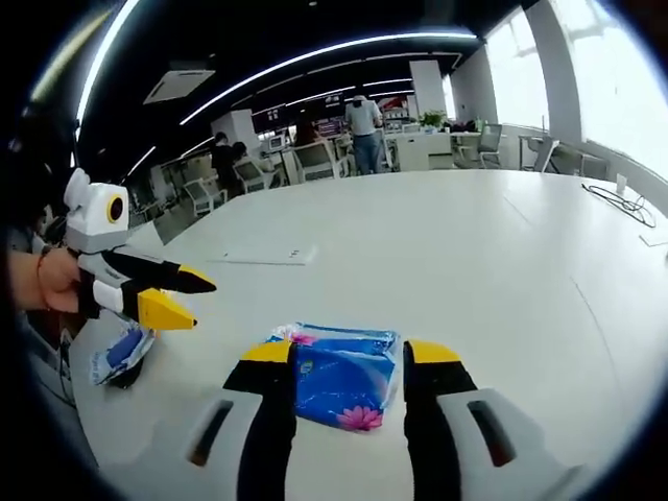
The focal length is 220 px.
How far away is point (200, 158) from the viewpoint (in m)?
4.57

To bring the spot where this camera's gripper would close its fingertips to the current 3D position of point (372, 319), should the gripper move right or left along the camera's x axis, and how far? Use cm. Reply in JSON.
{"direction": "right", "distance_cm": 2.1}

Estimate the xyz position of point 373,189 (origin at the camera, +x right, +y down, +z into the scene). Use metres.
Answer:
(0.092, -0.174, 0.692)

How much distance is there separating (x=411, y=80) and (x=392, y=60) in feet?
2.41

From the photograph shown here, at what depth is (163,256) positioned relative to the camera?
1.939 ft

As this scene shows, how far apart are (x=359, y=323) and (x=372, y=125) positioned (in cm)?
255.4

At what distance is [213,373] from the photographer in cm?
20.2

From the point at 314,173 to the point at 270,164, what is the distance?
1247mm

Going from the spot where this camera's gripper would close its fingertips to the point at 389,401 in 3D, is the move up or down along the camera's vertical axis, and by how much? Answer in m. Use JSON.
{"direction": "down", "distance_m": 0.074}

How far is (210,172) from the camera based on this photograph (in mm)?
4533

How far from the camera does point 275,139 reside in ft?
10.71

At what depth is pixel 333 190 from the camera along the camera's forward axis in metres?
0.76

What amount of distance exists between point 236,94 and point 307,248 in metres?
5.79

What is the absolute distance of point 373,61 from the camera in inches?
156.97

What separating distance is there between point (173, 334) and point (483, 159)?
2831mm

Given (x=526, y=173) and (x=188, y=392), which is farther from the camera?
(x=526, y=173)

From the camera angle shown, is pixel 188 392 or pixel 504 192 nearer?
pixel 188 392

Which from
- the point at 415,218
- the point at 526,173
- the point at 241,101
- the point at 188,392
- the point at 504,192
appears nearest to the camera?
the point at 188,392

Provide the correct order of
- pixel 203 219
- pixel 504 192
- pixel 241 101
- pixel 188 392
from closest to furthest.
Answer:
pixel 188 392, pixel 504 192, pixel 203 219, pixel 241 101

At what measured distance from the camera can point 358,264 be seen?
35.1 cm

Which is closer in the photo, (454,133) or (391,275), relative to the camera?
(391,275)

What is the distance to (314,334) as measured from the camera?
239 mm

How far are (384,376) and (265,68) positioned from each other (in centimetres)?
455.2

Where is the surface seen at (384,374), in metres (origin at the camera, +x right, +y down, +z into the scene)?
(0.033, 0.107, 0.156)

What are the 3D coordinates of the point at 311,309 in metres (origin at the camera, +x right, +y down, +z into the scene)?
(-0.044, 0.088, 0.282)

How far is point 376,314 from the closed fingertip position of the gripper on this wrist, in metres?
0.13

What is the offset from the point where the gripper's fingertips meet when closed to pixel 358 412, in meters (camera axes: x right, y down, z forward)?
(0.000, 0.083, 0.014)
